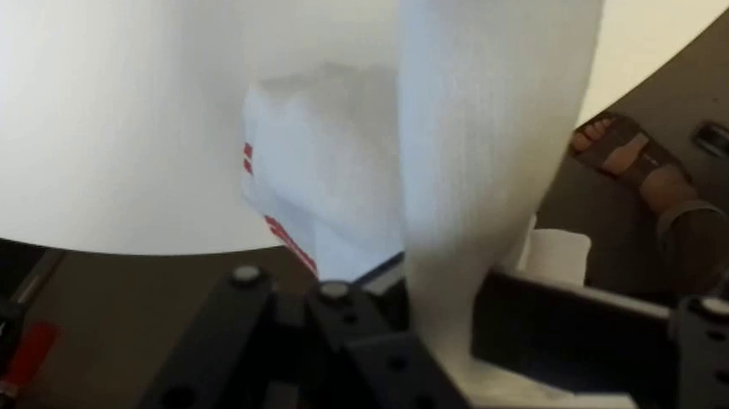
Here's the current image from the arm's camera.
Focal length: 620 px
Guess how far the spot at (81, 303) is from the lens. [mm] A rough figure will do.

1401

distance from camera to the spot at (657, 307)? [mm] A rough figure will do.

123

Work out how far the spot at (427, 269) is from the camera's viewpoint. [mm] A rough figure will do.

142

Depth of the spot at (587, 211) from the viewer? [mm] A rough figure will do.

1306

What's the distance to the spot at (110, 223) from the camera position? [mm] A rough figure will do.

427

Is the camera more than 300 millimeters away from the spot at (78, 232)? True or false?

True

